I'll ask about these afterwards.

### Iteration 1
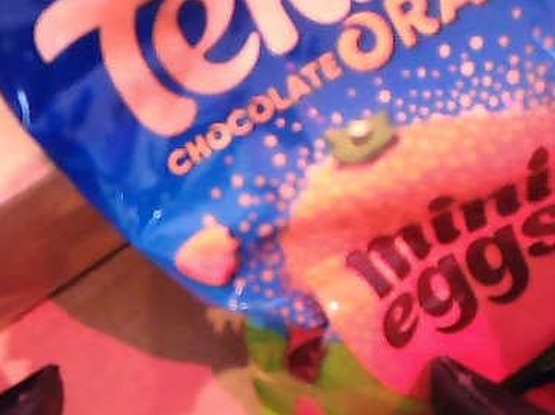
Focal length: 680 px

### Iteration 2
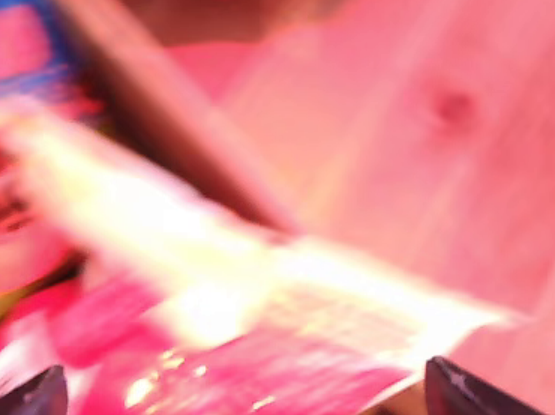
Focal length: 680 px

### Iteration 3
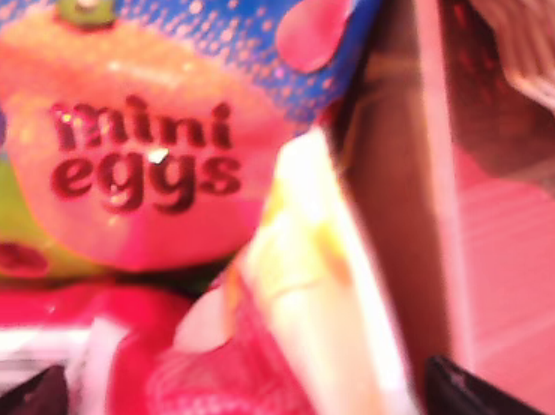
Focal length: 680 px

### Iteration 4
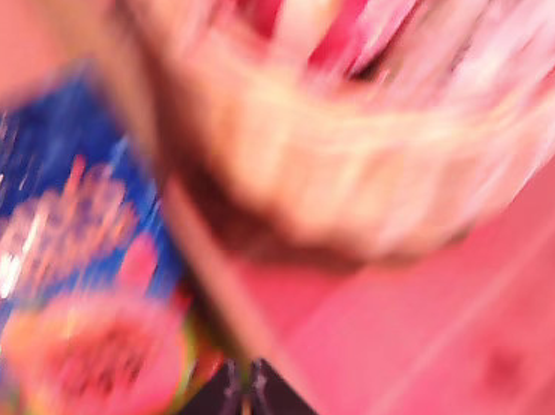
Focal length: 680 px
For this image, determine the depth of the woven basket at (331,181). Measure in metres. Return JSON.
{"answer_m": 0.255}
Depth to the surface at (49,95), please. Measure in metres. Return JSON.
{"answer_m": 0.225}
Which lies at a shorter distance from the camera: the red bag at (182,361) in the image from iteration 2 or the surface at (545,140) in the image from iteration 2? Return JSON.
{"answer": "red bag at (182,361) in the image from iteration 2"}
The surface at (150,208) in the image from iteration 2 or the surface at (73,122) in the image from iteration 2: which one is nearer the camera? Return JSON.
{"answer": "surface at (150,208) in the image from iteration 2"}
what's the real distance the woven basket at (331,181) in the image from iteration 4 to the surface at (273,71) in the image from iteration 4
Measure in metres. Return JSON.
{"answer_m": 0.047}
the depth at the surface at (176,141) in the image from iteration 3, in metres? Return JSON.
{"answer_m": 0.140}
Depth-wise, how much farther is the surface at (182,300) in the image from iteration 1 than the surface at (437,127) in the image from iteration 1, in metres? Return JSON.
{"answer_m": 0.048}
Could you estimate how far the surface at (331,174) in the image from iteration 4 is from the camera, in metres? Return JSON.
{"answer_m": 0.250}
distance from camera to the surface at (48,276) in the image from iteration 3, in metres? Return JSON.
{"answer_m": 0.145}
